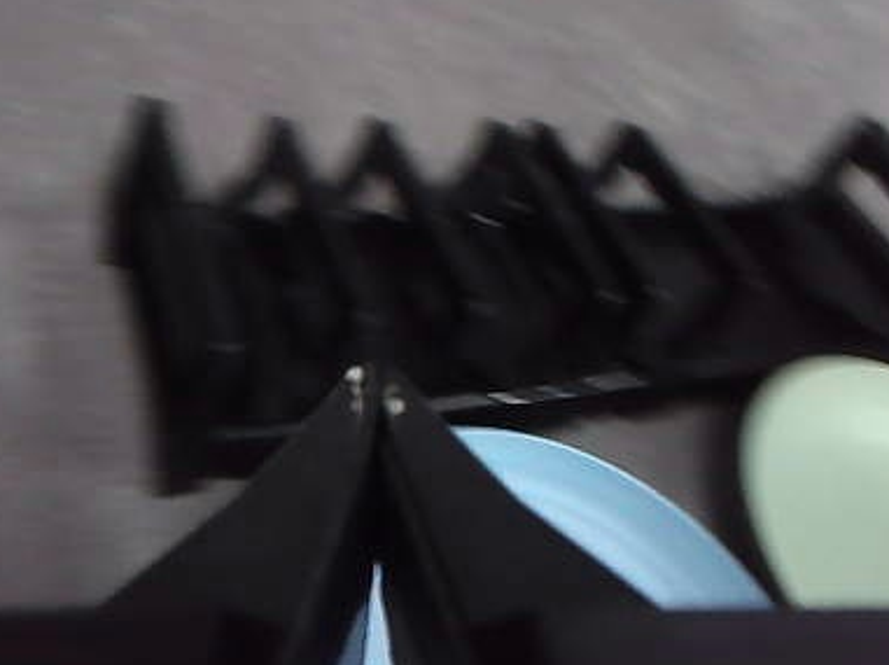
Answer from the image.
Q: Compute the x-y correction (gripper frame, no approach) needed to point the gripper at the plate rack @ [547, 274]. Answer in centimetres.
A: right by 6.9 cm, then down by 10.7 cm
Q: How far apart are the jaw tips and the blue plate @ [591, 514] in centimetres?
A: 28.9 cm
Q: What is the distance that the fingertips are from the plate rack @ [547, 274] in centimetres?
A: 29.9 cm
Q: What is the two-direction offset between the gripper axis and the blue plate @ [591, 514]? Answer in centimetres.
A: right by 8.1 cm, then down by 17.8 cm
